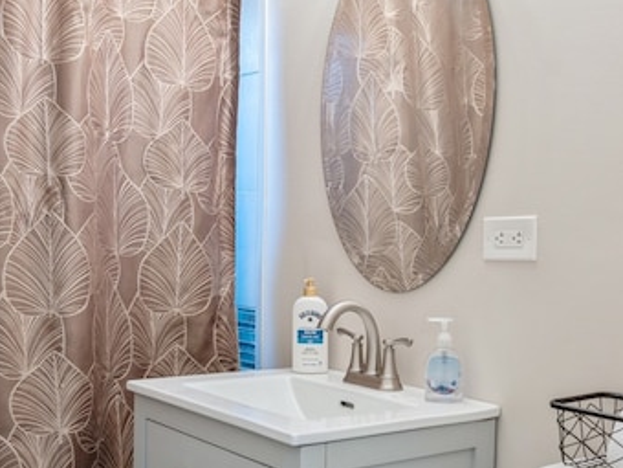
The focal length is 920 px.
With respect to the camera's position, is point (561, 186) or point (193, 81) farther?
point (193, 81)

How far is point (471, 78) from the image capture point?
1.77 metres

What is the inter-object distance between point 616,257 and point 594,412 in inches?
10.2

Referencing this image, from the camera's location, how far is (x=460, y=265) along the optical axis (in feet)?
5.93

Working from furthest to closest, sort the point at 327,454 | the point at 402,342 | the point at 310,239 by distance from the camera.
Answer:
the point at 310,239 > the point at 402,342 > the point at 327,454

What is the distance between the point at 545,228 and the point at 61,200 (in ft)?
3.45

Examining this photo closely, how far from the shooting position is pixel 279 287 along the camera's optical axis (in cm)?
231

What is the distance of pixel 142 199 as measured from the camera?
2.16m

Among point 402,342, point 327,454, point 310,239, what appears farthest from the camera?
point 310,239

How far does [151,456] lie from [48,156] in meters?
0.69

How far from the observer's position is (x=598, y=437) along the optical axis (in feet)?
4.94

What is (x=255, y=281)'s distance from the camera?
7.83ft

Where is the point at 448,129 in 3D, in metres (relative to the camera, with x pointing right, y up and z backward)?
(0.27, 0.21, -1.82)

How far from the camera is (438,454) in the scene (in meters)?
1.63

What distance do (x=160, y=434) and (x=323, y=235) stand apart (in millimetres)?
609

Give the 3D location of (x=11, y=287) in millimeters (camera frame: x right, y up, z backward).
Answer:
(-646, -115, -1981)

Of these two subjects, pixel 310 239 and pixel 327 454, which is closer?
pixel 327 454

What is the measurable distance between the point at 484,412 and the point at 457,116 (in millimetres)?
568

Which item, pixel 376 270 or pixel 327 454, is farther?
pixel 376 270

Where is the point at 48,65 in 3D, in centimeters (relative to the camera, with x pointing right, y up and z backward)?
(-58, 37, -202)

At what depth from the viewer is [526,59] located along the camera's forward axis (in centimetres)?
167

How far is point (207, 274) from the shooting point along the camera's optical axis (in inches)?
89.0

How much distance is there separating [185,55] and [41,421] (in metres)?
0.91
